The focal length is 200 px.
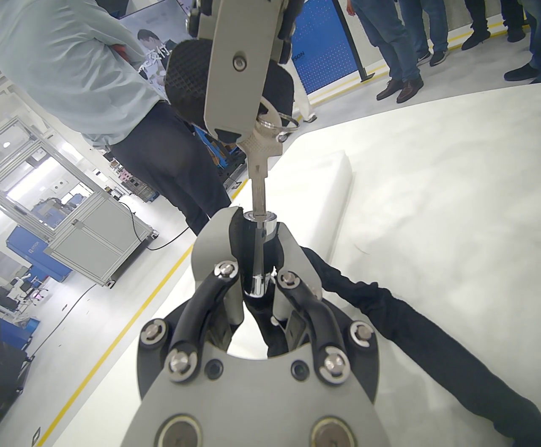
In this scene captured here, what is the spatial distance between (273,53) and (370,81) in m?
3.00

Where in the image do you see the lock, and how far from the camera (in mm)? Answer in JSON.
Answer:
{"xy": [256, 285], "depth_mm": 111}

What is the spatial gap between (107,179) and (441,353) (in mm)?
6012

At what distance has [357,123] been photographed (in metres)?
0.44

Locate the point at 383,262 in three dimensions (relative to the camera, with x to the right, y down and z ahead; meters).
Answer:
(0.133, 0.038, 0.212)

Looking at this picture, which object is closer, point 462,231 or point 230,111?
point 230,111

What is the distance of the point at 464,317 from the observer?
0.15 meters

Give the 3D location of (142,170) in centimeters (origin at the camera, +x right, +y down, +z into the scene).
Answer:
(-48.3, -23.4, 82.7)

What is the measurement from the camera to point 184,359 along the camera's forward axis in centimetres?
5.8

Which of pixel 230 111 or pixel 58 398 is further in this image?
pixel 58 398

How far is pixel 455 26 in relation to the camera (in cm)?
170.0

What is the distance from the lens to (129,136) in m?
0.72

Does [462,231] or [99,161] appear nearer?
[462,231]

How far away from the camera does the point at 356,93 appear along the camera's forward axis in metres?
2.25

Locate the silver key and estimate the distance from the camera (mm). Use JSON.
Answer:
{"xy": [258, 168], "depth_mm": 104}

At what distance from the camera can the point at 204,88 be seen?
83mm

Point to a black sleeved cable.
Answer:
[400,313]

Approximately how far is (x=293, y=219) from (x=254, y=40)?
0.23 meters

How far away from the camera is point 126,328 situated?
1.61 meters

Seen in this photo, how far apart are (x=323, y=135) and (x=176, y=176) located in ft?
2.09
